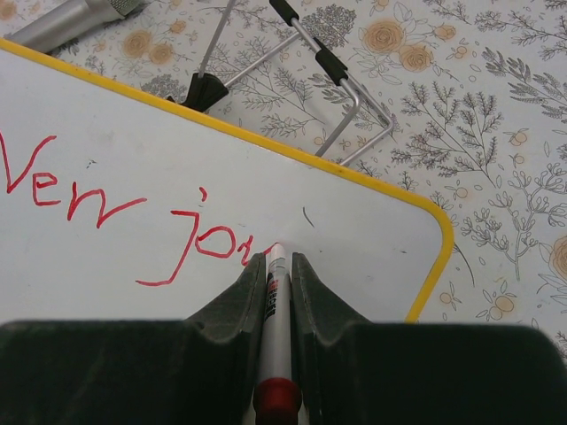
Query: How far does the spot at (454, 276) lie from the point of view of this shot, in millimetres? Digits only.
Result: 279
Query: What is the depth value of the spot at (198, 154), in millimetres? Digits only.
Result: 190
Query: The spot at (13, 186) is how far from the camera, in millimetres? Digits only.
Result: 206
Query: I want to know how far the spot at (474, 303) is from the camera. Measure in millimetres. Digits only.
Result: 271
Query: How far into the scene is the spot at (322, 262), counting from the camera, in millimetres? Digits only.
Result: 195
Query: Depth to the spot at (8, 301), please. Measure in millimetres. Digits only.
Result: 223
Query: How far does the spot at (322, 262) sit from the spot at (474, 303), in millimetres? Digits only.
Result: 155
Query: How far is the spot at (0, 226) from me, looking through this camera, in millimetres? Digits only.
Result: 213
